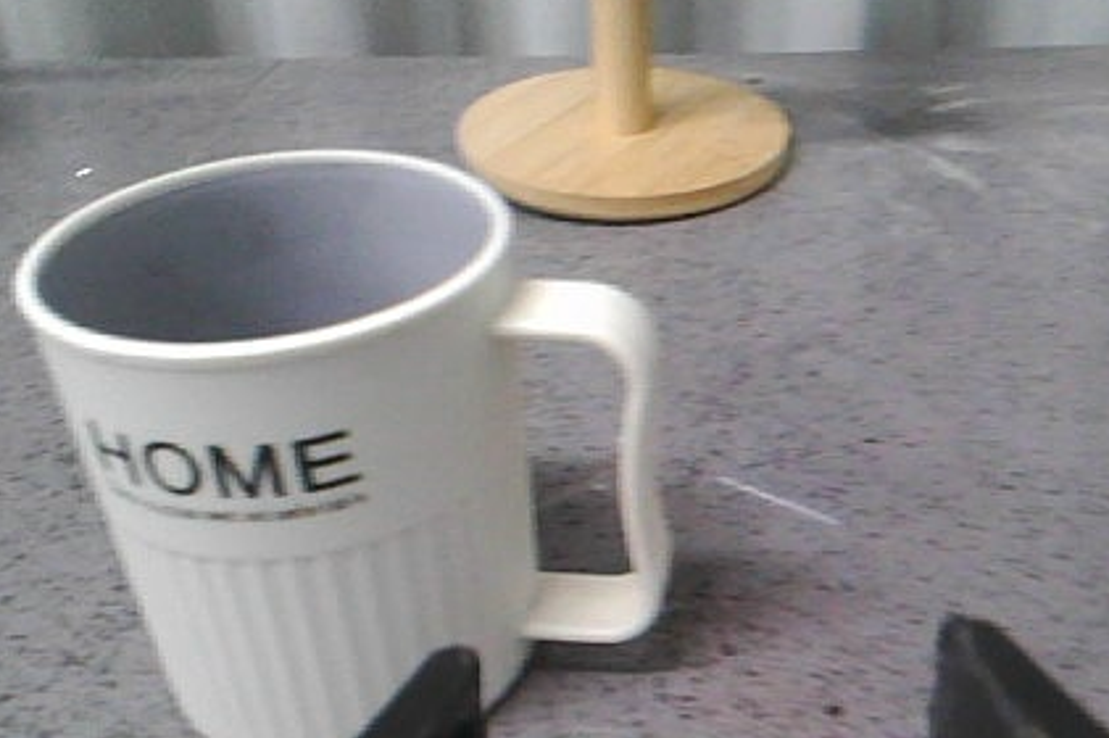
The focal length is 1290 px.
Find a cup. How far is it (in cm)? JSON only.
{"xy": [264, 415], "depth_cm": 19.6}
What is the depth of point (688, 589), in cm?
28.7
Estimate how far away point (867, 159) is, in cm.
49.5
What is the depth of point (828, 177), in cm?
48.0
